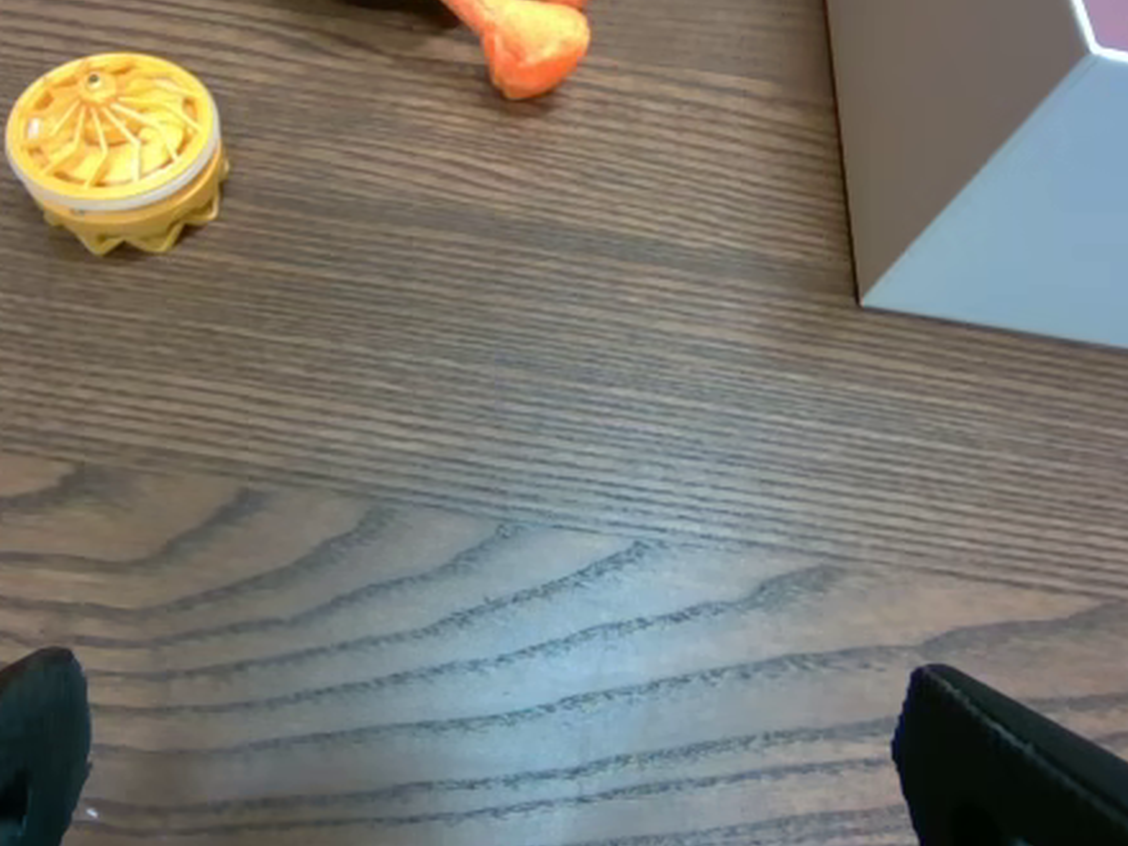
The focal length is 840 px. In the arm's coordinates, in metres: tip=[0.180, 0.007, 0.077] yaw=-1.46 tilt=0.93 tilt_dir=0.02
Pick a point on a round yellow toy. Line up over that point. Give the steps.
Round yellow toy: at (116, 152)
Going straight down, the gripper lands at: (440, 748)
Offset right in the image ~ -0.085 m
Offset up in the image ~ 0.131 m
Image right, in the arm's axes = (cos(yaw), sin(yaw)) = (cos(-1.46), sin(-1.46)) = (0.111, -0.994)
Image up, in the arm's axes = (-sin(yaw), cos(yaw)) = (0.994, 0.111)
Move = offset right * image right + offset up * image up = -0.085 * (0.111, -0.994) + 0.131 * (0.994, 0.111) = (0.121, 0.099) m
Goal = tip + move = (0.180, 0.007) + (0.121, 0.099) = (0.301, 0.106) m
Distance to move = sqrt(0.121**2 + 0.099**2) = 0.156 m
Lined up already (within 0.02 m)? 0.156 >= 0.02, so no
